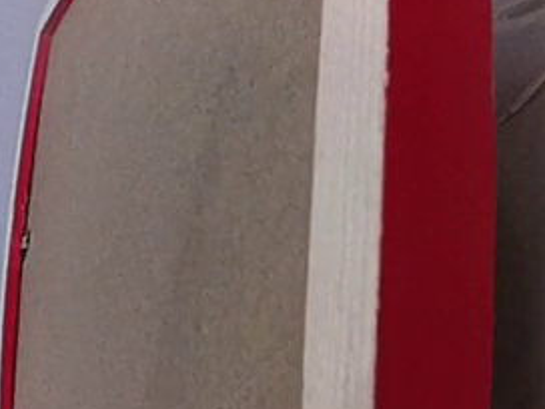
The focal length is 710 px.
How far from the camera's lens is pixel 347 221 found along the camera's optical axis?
9.8 centimetres

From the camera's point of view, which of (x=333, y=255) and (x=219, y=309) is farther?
(x=219, y=309)

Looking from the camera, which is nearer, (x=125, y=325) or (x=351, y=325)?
(x=351, y=325)

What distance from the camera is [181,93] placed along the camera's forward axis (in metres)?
0.196

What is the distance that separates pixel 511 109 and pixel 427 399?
12.6 centimetres

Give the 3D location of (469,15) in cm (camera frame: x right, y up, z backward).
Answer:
(3.1, 3.0, -10.6)

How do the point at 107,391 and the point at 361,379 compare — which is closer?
the point at 361,379

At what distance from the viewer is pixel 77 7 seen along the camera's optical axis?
0.357m

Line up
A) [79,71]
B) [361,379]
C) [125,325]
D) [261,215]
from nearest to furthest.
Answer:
[361,379] → [261,215] → [125,325] → [79,71]

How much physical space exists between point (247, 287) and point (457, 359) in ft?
0.182

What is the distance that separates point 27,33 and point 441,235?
2.126 ft

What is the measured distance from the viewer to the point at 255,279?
0.137 m

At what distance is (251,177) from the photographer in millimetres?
148

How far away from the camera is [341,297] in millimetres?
95

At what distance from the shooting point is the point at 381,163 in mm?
95

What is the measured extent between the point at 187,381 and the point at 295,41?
0.260ft

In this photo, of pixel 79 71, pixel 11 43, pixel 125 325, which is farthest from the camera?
pixel 11 43

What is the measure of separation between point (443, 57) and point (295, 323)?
0.051 m

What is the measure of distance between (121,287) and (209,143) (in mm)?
65

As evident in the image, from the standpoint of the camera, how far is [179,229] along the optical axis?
0.178 m

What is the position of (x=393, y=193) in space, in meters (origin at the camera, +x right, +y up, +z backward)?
(0.016, 0.002, -0.094)

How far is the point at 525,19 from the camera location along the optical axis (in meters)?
0.203

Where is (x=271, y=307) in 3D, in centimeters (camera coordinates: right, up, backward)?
(0.0, -1.9, -12.9)
